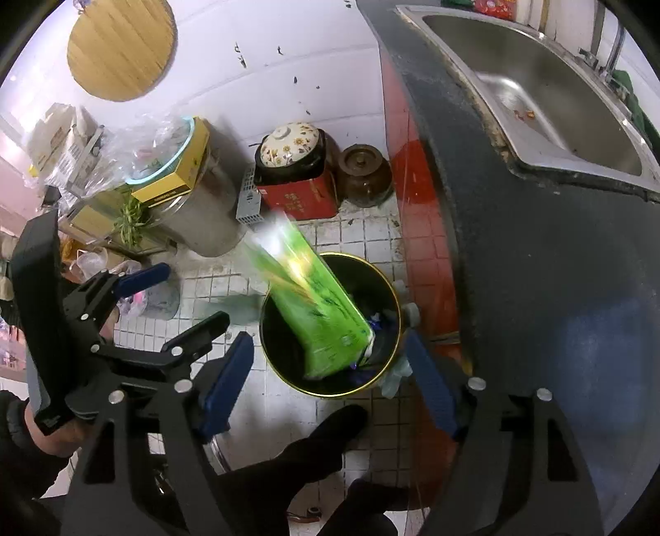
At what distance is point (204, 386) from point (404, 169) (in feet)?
2.061

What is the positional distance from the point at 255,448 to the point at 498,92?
120.5cm

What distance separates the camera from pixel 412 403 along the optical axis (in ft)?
2.496

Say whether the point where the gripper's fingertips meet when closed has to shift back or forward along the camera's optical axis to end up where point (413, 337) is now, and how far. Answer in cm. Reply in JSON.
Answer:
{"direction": "back", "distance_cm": 2.0}

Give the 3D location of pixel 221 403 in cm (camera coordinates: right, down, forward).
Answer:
(-3.8, 4.6, 7.3)

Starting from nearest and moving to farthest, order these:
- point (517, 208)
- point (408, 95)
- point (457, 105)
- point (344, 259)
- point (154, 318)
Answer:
point (517, 208) < point (457, 105) < point (408, 95) < point (344, 259) < point (154, 318)

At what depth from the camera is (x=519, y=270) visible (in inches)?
4.99

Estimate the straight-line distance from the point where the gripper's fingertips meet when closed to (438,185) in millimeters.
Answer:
129

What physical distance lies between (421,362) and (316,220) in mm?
997

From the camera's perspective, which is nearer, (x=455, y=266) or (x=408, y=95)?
(x=455, y=266)

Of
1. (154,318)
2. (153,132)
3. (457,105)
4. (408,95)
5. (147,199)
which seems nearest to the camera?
(457,105)

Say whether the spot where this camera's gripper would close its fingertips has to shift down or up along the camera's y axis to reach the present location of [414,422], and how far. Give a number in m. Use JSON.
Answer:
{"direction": "down", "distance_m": 0.492}

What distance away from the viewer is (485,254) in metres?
0.135

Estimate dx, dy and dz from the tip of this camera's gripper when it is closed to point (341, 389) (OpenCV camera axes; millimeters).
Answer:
(15, 161, 261)

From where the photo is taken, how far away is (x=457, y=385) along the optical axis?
0.245 feet

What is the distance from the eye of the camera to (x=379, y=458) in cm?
71.6

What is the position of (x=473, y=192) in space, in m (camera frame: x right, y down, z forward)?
(0.097, -0.054, 0.148)

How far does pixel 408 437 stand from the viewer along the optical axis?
0.722 metres

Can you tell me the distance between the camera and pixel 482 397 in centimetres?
6.6

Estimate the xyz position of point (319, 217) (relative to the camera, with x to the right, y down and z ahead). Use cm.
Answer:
(-5.1, -21.9, 103.7)

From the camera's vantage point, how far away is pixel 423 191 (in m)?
0.393

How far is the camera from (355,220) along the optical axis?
1.019 m

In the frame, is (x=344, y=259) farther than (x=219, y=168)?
No

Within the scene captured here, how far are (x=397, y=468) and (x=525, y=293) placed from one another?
2.984ft

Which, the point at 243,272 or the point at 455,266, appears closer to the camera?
the point at 455,266

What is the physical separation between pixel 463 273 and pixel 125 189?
1.046 m

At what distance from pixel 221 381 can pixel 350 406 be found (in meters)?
0.837
